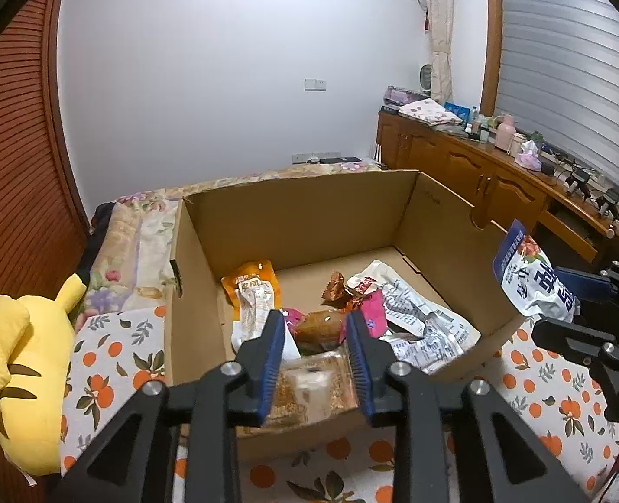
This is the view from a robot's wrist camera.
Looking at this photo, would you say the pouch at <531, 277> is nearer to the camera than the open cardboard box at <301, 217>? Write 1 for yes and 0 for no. 1
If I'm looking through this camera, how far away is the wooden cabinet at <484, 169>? 1.217 m.
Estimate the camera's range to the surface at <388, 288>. 0.318 m.
